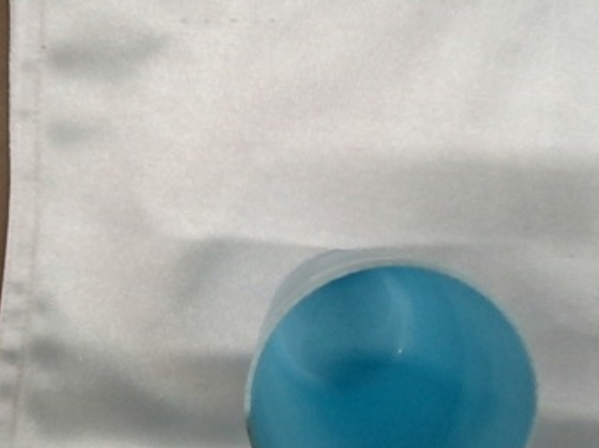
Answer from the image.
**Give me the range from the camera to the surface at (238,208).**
24.7 cm or so.

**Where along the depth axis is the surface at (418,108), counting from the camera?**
25.1 cm from the camera.

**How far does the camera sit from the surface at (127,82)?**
The surface at (127,82) sits about 23.9 cm away.

